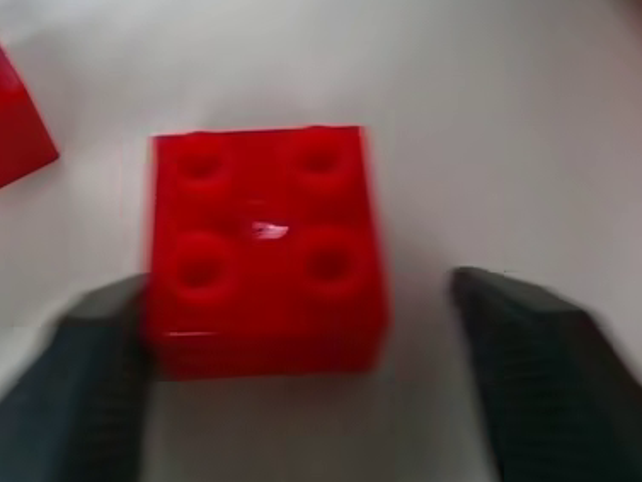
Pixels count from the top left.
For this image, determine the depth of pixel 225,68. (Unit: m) Approx. 0.135 m
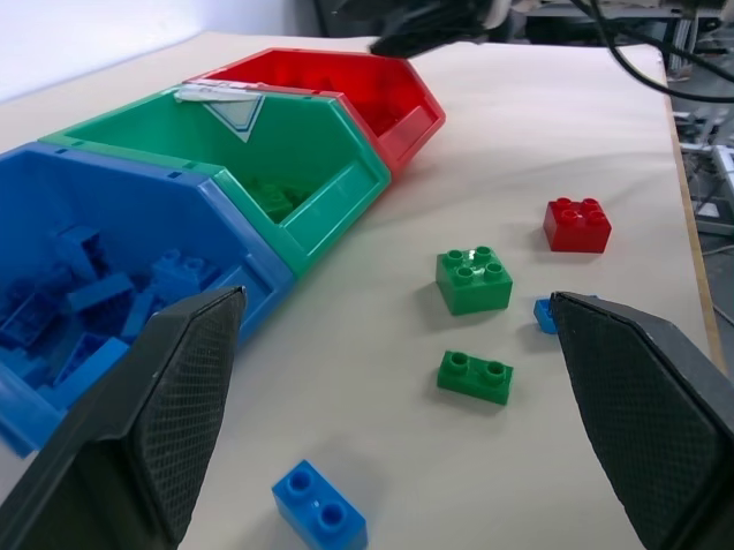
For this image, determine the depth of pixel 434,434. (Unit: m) Approx. 0.192 m
